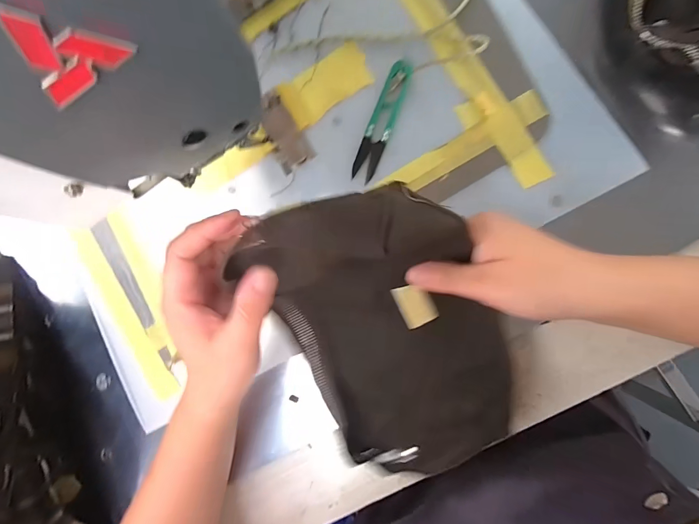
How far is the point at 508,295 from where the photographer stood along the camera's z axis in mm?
216

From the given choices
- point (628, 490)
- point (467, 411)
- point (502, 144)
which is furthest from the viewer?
point (502, 144)

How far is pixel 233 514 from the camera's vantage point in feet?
1.086

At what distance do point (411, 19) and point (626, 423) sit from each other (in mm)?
458

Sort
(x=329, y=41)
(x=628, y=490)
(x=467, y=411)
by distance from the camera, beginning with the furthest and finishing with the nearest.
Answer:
(x=329, y=41)
(x=467, y=411)
(x=628, y=490)

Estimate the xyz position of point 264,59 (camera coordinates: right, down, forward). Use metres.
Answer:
(-0.080, -0.191, 0.342)

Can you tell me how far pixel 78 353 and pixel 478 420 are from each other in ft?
1.253

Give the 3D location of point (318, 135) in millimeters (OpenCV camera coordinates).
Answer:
(-28, -115, 328)

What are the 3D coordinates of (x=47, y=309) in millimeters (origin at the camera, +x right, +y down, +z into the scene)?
(-310, 49, 374)

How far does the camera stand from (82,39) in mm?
123

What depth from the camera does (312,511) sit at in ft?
1.065

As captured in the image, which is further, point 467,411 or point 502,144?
point 502,144

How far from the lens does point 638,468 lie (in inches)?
8.68

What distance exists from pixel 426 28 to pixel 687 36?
0.179 m

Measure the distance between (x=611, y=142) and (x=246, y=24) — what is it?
1.073 feet

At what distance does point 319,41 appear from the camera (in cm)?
33.0

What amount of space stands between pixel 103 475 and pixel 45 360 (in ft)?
0.441

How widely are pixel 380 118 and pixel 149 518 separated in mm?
354

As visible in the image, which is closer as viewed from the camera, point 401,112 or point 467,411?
point 467,411

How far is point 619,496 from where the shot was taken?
0.679ft

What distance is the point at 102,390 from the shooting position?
0.358 meters

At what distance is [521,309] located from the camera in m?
0.215

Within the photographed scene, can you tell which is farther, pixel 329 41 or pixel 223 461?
pixel 329 41
